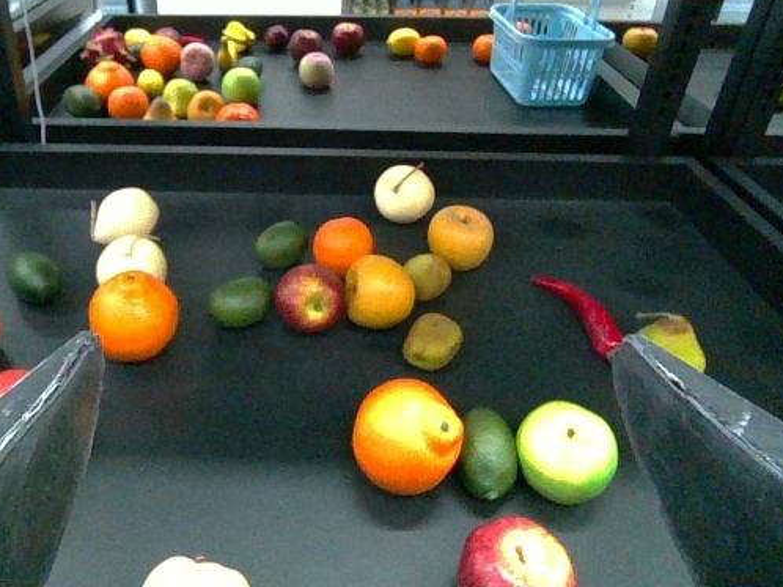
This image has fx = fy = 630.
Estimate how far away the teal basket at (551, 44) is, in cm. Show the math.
Physical size ≈ 25.1 cm
Edges: (494, 40), (613, 40)
Size in pixels = 613 − 494 = 119 px
Distance from the camera = focal length × physical size ÷ size in pixels = 630 × 25.1 ÷ 119 = 132.9 cm
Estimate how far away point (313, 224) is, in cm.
91.8
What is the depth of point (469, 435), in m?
0.55
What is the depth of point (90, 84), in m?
1.28
